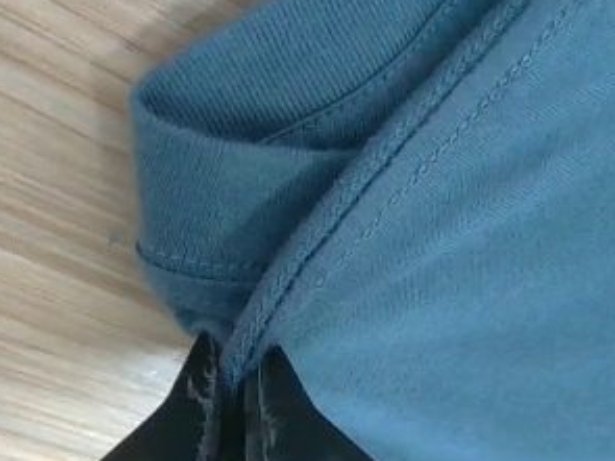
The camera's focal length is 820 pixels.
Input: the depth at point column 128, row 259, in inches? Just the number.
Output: 5.6
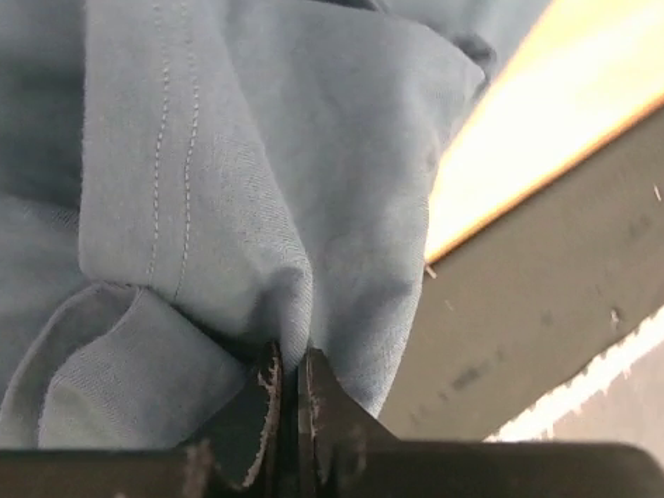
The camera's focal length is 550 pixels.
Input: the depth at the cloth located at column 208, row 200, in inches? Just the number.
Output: 5.4
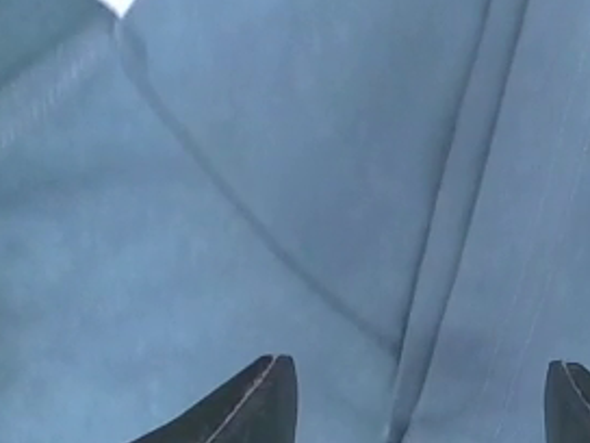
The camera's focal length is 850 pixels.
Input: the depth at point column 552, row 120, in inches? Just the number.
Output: 7.4
